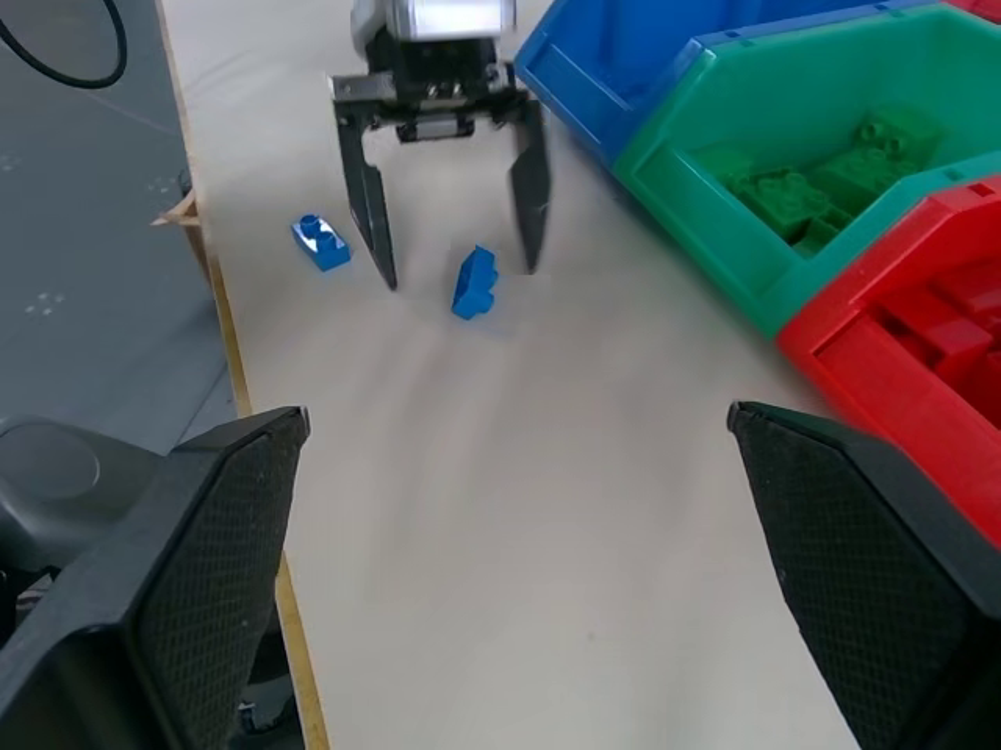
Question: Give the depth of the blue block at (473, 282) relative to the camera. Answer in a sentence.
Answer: The camera's distance to the blue block at (473, 282) comes out to 264 mm.

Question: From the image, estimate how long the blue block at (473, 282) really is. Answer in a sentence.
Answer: Tip to tip, the blue block at (473, 282) measures about 32 mm.

